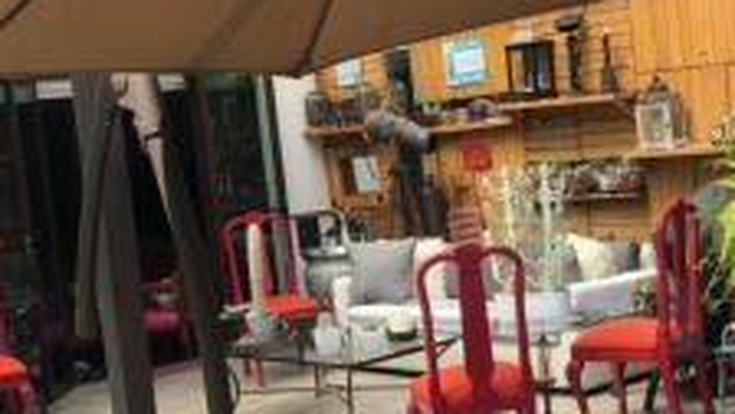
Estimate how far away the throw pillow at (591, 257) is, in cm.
900.8
